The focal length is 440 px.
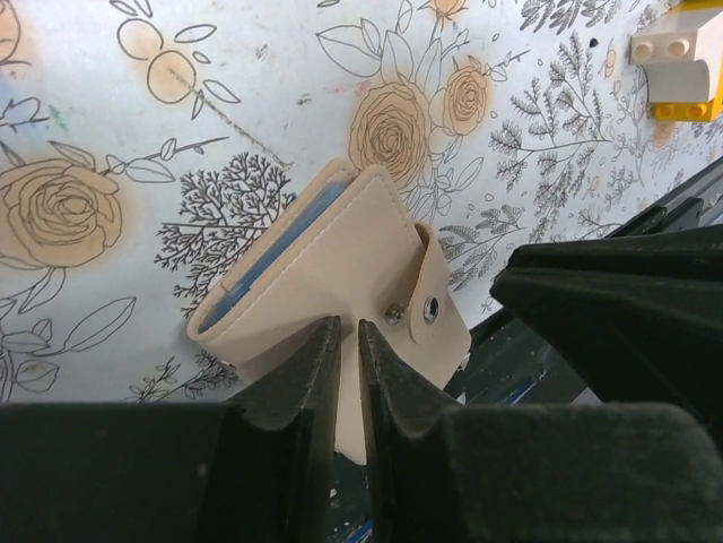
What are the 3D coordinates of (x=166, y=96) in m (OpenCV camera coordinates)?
(-0.047, -0.045, 0.110)

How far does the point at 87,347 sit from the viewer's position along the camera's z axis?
0.383ft

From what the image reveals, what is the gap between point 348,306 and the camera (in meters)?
0.149

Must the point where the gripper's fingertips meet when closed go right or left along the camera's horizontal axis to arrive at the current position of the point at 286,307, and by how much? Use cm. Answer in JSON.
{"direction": "left", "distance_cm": 1.8}

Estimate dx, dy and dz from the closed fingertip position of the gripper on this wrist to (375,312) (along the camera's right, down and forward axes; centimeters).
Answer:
(1.0, -0.5, 0.8)

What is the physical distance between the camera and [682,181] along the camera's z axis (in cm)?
36.7

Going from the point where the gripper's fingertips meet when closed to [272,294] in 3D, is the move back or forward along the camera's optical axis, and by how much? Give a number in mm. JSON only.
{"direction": "back", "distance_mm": 20}

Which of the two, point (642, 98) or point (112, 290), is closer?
point (112, 290)

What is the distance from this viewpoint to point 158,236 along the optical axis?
0.392 ft

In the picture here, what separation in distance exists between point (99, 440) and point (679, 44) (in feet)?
0.991

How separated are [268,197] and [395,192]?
42 mm

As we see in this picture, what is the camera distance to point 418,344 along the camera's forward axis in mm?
167

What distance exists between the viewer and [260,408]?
0.243 ft

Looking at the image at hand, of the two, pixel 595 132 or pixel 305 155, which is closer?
pixel 305 155

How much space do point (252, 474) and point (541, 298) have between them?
0.110 meters

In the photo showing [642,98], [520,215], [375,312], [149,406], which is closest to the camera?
[149,406]

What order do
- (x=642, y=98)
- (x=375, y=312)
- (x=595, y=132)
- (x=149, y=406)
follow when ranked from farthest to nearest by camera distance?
(x=642, y=98) > (x=595, y=132) > (x=375, y=312) > (x=149, y=406)

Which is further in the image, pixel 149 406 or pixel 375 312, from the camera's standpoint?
pixel 375 312

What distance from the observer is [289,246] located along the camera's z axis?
0.439ft

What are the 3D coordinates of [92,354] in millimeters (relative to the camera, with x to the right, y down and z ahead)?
(-70, 21, 118)

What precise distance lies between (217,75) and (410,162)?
0.079m

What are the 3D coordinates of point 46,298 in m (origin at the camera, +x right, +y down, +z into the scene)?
(-0.075, 0.006, 0.107)

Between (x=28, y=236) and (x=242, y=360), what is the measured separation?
0.062 meters

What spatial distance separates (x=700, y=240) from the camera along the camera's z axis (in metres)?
0.115

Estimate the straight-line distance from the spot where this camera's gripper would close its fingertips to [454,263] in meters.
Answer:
0.078

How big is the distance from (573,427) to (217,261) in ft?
0.379

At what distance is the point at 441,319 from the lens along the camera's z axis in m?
0.176
